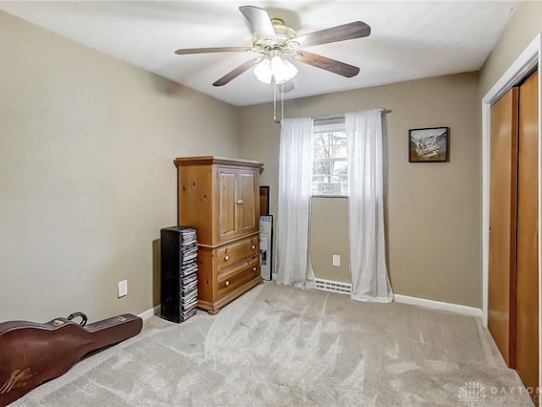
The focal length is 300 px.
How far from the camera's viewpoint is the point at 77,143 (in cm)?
220

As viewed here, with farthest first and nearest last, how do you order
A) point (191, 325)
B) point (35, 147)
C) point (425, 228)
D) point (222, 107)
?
point (222, 107) → point (425, 228) → point (191, 325) → point (35, 147)

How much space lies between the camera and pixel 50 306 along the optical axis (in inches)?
81.2

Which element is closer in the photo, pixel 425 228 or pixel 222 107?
pixel 425 228

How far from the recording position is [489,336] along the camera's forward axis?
8.33 ft

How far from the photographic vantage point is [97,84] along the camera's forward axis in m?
2.33

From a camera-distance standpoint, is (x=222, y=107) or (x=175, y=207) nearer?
(x=175, y=207)

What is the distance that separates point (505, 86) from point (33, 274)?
137 inches

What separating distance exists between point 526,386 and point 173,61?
11.2 feet

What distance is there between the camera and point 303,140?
142 inches

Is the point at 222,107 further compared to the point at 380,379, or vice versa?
the point at 222,107

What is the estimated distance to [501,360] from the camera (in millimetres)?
2187

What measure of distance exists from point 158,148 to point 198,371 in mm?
1991

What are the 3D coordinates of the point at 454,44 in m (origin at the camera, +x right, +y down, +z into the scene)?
(1.40, -1.21, 2.35)

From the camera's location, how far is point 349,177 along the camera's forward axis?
3384 mm

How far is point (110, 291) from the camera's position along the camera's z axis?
8.12 ft

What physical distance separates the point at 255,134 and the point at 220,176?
1264mm

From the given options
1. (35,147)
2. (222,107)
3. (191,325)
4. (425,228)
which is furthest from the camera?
(222,107)

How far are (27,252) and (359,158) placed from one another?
3064 millimetres

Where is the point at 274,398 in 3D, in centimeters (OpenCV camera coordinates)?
(2, 115, 177)

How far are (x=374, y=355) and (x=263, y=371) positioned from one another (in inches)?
33.0

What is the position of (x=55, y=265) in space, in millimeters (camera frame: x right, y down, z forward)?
(-1550, 443, 2092)

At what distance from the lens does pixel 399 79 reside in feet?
10.3
